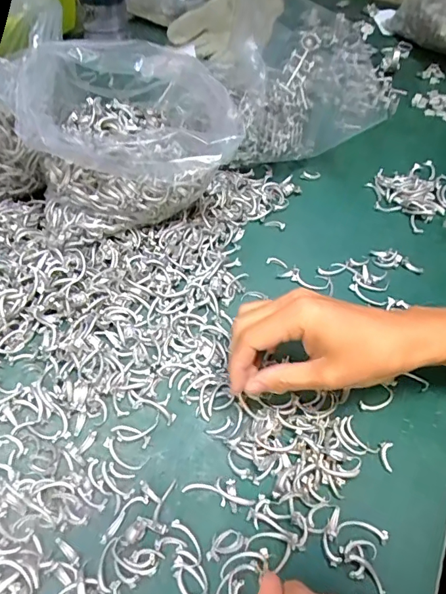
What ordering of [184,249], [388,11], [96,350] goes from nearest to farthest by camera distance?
[96,350]
[184,249]
[388,11]

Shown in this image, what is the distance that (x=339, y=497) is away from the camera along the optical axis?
0.999 ft

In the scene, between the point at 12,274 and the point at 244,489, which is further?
the point at 12,274

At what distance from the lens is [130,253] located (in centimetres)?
40.5

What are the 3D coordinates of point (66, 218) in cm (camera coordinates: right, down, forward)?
(-13.5, -6.8, 40.1)

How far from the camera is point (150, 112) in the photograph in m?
0.40

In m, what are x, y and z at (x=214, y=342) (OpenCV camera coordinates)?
(-0.007, 0.036, 0.370)

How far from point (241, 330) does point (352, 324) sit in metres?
0.07

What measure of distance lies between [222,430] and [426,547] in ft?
0.49

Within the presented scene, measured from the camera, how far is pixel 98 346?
14.19 inches

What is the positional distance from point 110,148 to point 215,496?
0.27 m

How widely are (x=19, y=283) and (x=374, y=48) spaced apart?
57.6cm

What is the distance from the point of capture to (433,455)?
1.065 ft

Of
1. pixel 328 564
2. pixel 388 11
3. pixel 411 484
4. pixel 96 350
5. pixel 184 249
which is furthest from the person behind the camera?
pixel 388 11

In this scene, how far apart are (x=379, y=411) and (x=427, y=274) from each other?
14.8 centimetres

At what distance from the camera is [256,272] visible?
1.360 feet

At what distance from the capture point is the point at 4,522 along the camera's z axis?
291mm

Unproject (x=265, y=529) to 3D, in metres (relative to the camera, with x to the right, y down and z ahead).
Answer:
(0.027, 0.147, 0.293)

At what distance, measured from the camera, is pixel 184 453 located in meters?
0.32

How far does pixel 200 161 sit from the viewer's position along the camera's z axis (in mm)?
353

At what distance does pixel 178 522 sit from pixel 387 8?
75.1 centimetres

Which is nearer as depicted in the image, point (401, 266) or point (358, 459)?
point (358, 459)

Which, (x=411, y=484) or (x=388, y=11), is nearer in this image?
(x=411, y=484)
